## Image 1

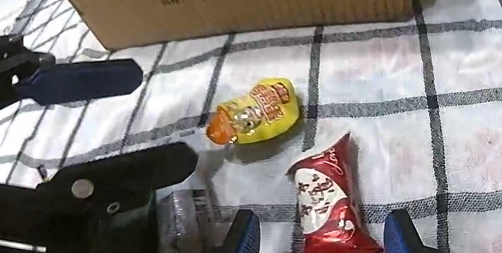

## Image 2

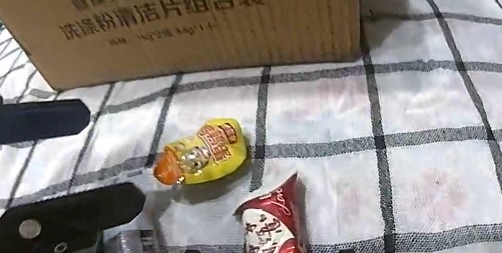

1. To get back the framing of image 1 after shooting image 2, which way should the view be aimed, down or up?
down
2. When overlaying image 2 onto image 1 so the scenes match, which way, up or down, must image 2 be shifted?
up
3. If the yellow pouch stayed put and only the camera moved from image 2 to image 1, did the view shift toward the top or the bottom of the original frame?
the bottom
